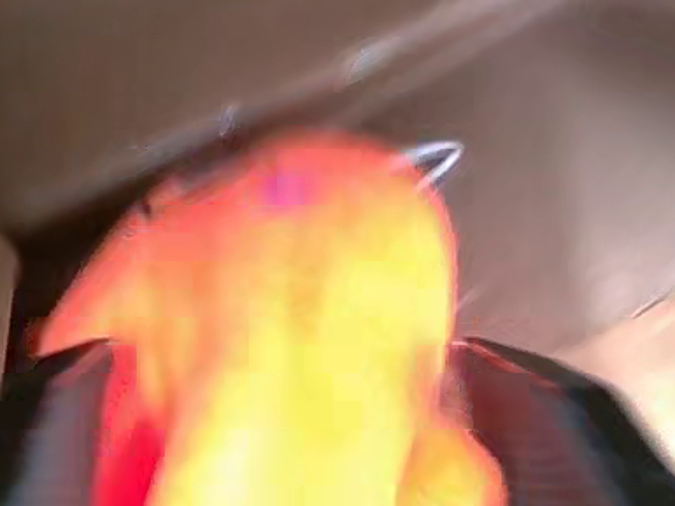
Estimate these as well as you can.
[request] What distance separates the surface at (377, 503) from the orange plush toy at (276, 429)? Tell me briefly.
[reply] Around 1.7 centimetres, point to point.
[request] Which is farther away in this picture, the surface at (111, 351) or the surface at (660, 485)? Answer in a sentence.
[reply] The farther one is the surface at (111, 351).
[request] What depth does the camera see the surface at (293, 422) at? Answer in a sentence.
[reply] I'd say 9.7 centimetres.
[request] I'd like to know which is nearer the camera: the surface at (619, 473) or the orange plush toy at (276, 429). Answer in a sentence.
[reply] The surface at (619, 473) is nearer.
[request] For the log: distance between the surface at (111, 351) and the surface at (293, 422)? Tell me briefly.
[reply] approx 2.9 centimetres
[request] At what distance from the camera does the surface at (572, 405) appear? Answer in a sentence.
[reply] I'd estimate 8.2 centimetres.
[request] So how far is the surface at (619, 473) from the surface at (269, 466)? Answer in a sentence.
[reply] I'd say 4.3 centimetres.
